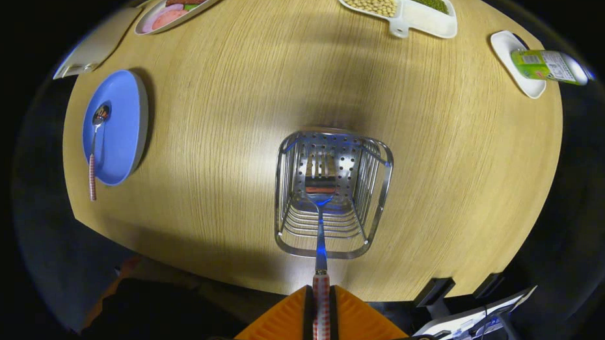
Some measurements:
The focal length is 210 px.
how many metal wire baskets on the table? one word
one
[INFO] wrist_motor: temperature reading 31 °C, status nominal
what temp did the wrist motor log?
31 °C
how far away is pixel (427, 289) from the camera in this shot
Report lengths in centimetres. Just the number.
25.5
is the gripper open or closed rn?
closed on a utensil handle
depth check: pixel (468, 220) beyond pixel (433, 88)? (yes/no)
yes
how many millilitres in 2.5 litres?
2500 ml
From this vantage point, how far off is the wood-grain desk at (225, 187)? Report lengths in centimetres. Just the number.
24.9
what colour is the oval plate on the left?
blue
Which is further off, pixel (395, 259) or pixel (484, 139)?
pixel (395, 259)
